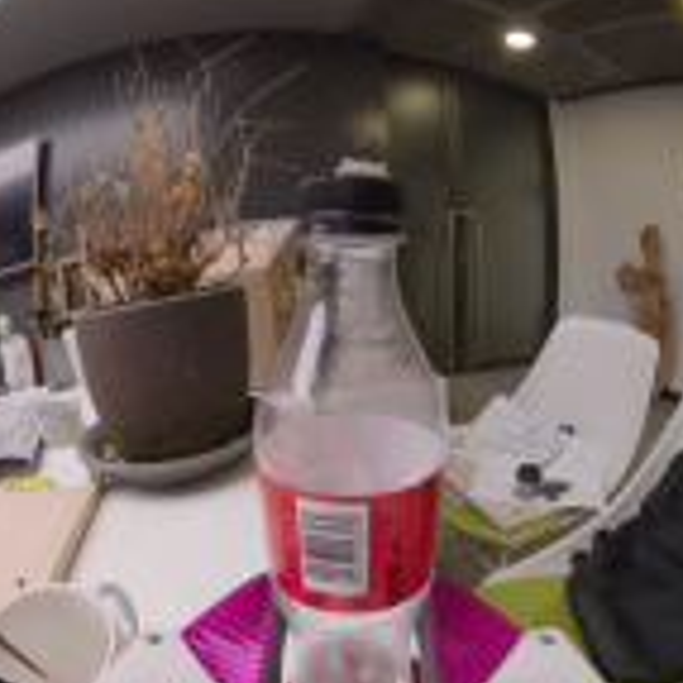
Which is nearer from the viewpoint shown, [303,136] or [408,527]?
[408,527]

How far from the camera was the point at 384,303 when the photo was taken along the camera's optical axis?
0.10m

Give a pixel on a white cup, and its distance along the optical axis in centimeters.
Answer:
(59, 632), 14.3 centimeters

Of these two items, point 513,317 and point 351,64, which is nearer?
point 351,64

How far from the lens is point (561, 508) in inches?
27.53

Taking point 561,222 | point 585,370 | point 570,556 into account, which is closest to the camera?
point 570,556

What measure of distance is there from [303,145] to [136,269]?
238.6 cm

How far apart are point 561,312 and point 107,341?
4.04 m

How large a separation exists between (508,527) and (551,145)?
3825 millimetres

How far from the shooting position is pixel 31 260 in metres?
1.99

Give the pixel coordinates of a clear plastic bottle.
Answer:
(351, 446)

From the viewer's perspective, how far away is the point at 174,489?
1.352 feet

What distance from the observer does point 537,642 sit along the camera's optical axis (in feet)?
0.25

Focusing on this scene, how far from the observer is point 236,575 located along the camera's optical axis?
0.28 m

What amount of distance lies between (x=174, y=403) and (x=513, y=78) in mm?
3894

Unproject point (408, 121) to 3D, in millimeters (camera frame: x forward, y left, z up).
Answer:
(2862, -485, 1718)

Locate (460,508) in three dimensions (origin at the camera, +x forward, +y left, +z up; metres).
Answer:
(0.789, -0.248, -0.340)

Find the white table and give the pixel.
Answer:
[174,537]

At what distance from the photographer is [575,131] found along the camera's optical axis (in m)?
3.05

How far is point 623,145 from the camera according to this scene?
2.57 m
